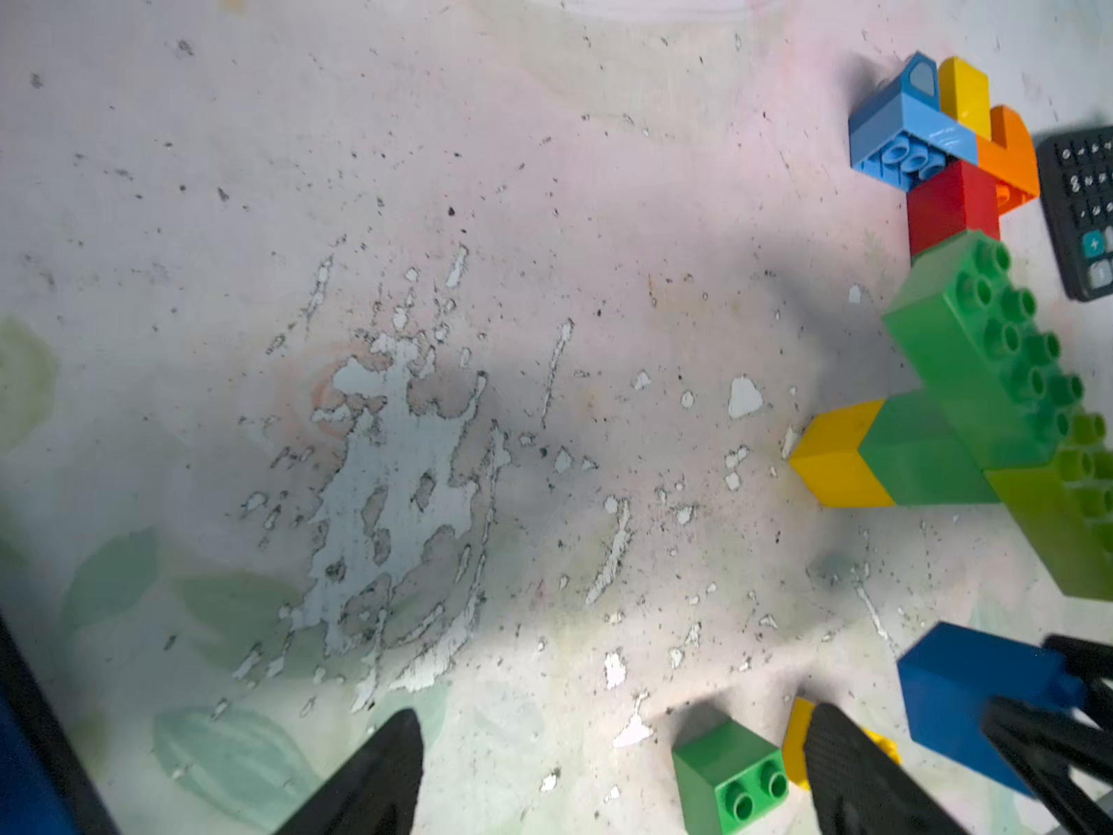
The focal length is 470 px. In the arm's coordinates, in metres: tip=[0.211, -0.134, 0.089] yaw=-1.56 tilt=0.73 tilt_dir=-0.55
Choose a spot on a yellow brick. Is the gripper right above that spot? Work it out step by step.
Yellow brick: pixel (827, 462)
Going straight down, the gripper lands at: (519, 629)
Offset right in the picture ≈ 0.131 m
Offset up in the picture ≈ 0.059 m
Picture right, in the arm's axes = (cos(yaw), sin(yaw)) = (cos(-1.56), sin(-1.56)) = (0.011, -1.000)
Picture up, in the arm's axes = (-sin(yaw), cos(yaw)) = (1.000, 0.011)
Move = offset right · picture right + offset up · picture up = 0.131 · (0.011, -1.000) + 0.059 · (1.000, 0.011) = (0.060, -0.130) m
Goal = tip + move = (0.211, -0.134) + (0.060, -0.130) = (0.271, -0.264) m
Length of the move = √(0.060² + (-0.130)²) = 0.143 m
Lined up (within 0.02 m)? 0.143 ≥ 0.02, so no
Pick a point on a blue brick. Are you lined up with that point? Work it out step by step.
Blue brick: pixel (961, 668)
Going straight down, the gripper lands at: (519, 629)
Offset right in the picture ≈ 0.138 m
Offset up in the picture ≈ -0.011 m
Picture right, in the arm's axes = (cos(yaw), sin(yaw)) = (cos(-1.56), sin(-1.56)) = (0.011, -1.000)
Picture up, in the arm's axes = (-sin(yaw), cos(yaw)) = (1.000, 0.011)
Move = offset right · picture right + offset up · picture up = 0.138 · (0.011, -1.000) + (-0.011) · (1.000, 0.011) = (-0.009, -0.138) m
Goal = tip + move = (0.211, -0.134) + (-0.009, -0.138) = (0.202, -0.272) m
Length of the move = √((-0.009)² + (-0.138)²) = 0.138 m
Lined up (within 0.02 m)? 0.138 ≥ 0.02, so no
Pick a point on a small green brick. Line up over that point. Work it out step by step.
Small green brick: pixel (730, 767)
Going straight down, the gripper lands at: (519, 629)
Offset right in the picture ≈ 0.073 m
Offset up in the picture ≈ -0.047 m
Picture right, in the arm's axes = (cos(yaw), sin(yaw)) = (cos(-1.56), sin(-1.56)) = (0.011, -1.000)
Picture up, in the arm's axes = (-sin(yaw), cos(yaw)) = (1.000, 0.011)
Move = offset right · picture right + offset up · picture up = 0.073 · (0.011, -1.000) + (-0.047) · (1.000, 0.011) = (-0.046, -0.074) m
Goal = tip + move = (0.211, -0.134) + (-0.046, -0.074) = (0.165, -0.208) m
Length of the move = √((-0.046)² + (-0.074)²) = 0.087 m
Lined up already (within 0.02 m)? 0.087 ≥ 0.02, so no
